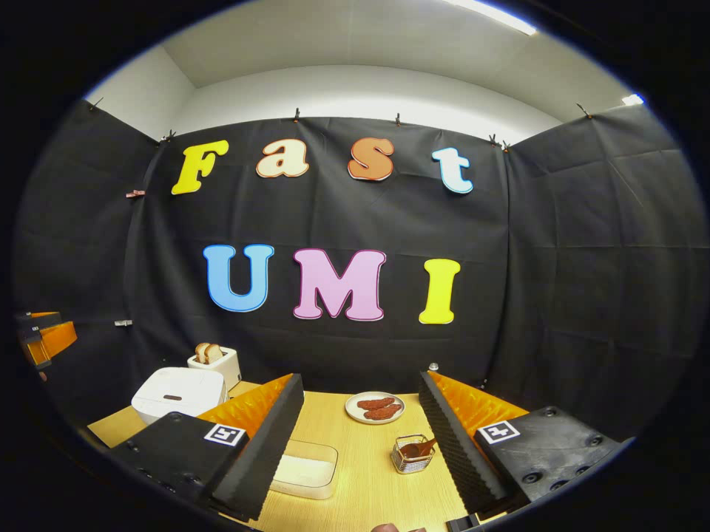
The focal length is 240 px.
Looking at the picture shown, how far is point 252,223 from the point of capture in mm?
911

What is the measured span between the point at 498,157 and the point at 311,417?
5.231 ft

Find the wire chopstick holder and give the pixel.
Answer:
[413, 453]

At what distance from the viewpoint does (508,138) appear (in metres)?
1.08

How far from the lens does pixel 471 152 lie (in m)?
0.99

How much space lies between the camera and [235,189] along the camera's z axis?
2.993ft

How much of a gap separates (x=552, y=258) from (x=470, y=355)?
0.61 metres

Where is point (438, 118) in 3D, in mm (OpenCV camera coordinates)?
(479, -986, 1067)

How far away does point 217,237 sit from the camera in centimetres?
89.8

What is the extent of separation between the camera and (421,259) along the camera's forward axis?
0.93 m

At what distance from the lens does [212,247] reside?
89.3cm

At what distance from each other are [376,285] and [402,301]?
5.13 inches

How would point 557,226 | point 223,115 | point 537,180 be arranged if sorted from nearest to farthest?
point 557,226, point 537,180, point 223,115

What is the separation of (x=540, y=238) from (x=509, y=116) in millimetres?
1347

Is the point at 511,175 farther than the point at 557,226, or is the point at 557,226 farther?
the point at 511,175

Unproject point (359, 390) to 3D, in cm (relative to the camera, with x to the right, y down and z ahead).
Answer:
(1.5, 61.2, 89.6)

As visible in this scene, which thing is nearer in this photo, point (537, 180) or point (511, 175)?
point (537, 180)

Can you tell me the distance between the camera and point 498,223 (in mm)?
964
